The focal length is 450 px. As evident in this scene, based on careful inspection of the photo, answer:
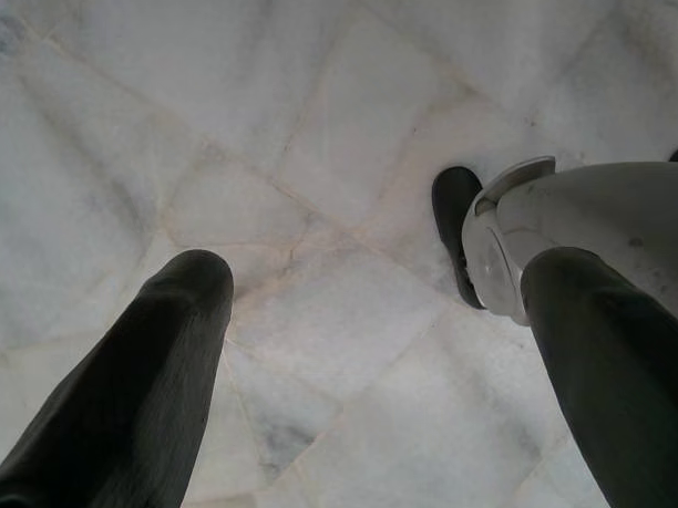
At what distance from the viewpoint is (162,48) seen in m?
0.560

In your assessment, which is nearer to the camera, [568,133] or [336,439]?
[568,133]

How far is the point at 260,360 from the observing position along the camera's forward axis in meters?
0.627

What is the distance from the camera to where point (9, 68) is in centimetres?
58.9

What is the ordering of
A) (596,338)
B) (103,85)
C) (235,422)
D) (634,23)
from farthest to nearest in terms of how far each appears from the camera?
(235,422), (103,85), (634,23), (596,338)

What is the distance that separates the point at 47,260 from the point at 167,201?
0.205 metres

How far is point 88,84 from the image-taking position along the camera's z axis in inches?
22.82

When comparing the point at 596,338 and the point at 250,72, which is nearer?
the point at 596,338

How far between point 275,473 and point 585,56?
27.05 inches

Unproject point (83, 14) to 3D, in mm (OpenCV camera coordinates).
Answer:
(-327, -306, 567)

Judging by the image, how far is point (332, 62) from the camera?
0.542 metres

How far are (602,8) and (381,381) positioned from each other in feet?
1.740

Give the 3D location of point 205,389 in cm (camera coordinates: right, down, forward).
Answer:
(-2.5, 2.5, 8.5)

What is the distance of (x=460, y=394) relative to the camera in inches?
23.70

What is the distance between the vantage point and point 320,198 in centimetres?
57.7

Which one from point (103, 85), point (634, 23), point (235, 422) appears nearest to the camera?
point (634, 23)

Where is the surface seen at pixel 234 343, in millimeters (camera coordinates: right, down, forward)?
(-146, 125, 626)

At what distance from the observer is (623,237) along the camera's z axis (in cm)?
14.2

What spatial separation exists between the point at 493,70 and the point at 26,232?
0.663 metres

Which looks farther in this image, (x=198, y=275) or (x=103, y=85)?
(x=103, y=85)

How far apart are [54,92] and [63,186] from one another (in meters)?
0.123

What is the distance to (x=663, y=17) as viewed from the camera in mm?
493

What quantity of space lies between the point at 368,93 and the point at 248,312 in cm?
32.9
